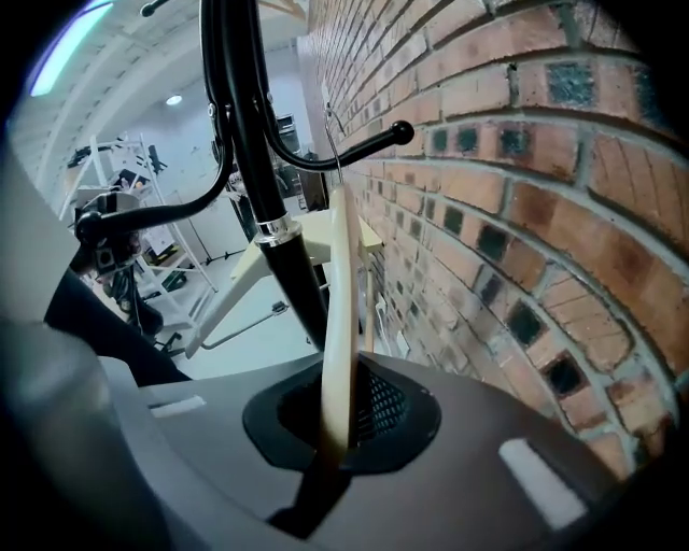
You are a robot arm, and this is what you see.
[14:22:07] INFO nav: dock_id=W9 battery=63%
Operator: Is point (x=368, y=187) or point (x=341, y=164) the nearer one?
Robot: Point (x=341, y=164).
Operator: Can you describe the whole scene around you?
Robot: I'm in a bright indoor space with a brick wall on the right and pale walls and a light-coloured floor on the left. A black rack with curved, ball-tipped arms stands in front of me, with a pale wooden hanger close by. Behind it are a pale yellow tabletop and a white shelving frame with assorted equipment.
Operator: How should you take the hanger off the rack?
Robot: Grip its body firmly and lift it until the metal hook clears the arm before pulling it away, so the rack isn't tugged over.
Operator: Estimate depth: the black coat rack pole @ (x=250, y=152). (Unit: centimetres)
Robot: 10.5 cm.
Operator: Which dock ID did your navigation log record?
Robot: Dock W9
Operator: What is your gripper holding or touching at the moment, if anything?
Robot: It appears to be at a pale wooden hanger, seen edge-on right in front of the gripper.
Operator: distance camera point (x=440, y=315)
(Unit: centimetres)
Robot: 32.6 cm.
